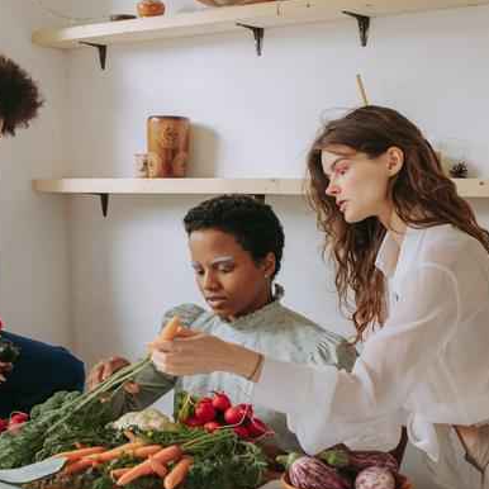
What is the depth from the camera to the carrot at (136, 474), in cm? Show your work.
Edge pixels: (116, 481), (152, 464)
True size across the line of sight ≈ 6.5 cm
Size in the image = √((152 − 116)² + (481 − 464)²) = 40 px
Focal length ≈ 960 px
Depth = focal length × true size / size in the image = 960 × 6.5 / 40 = 156.0 cm
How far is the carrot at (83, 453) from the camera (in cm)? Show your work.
Edge pixels: (57, 456), (101, 446)
True size across the line of sight ≈ 7.8 cm
Size in the image = √((101 − 57)² + (456 − 446)²) = 45 px
Depth = focal length × true size / size in the image = 960 × 7.8 / 45 = 166.4 cm
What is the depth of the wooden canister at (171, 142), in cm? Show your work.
Edge pixels: (168, 115), (168, 178)
True size across the line of sight ≈ 19.6 cm
Size in the image = 178 − 115 = 63 px
Depth = focal length × true size / size in the image = 960 × 19.6 / 63 = 298.7 cm
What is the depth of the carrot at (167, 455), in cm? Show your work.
Edge pixels: (148, 458), (180, 447)
True size across the line of sight ≈ 5.5 cm
Size in the image = √((180 − 148)² + (458 − 447)²) = 34 px
Depth = focal length × true size / size in the image = 960 × 5.5 / 34 = 155.3 cm
